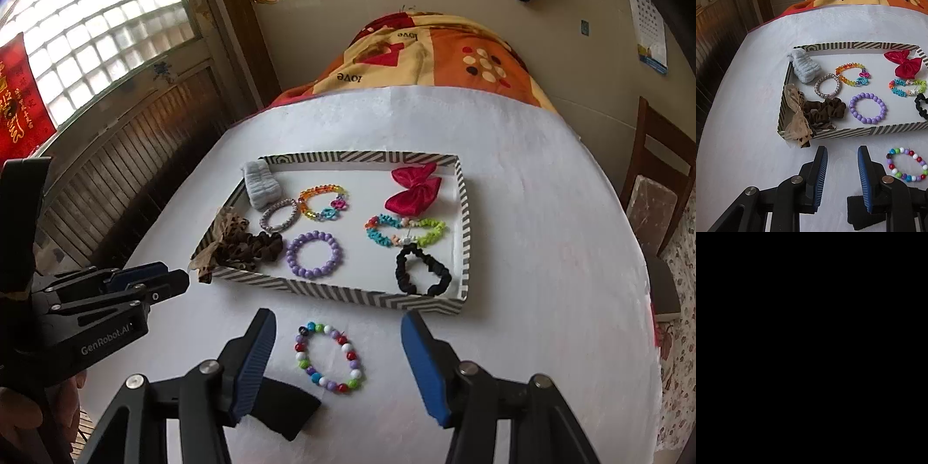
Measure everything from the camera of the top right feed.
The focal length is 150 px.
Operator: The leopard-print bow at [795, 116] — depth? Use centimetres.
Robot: approximately 23.7 cm
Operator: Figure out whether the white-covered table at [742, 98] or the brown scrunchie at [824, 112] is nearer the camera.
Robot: the brown scrunchie
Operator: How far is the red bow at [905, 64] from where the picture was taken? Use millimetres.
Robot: approximately 296 mm
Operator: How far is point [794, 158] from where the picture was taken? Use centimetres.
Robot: approximately 25.1 cm
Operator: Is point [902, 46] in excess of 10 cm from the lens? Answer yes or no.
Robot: yes
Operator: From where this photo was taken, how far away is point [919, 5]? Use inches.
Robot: approximately 14.7 in
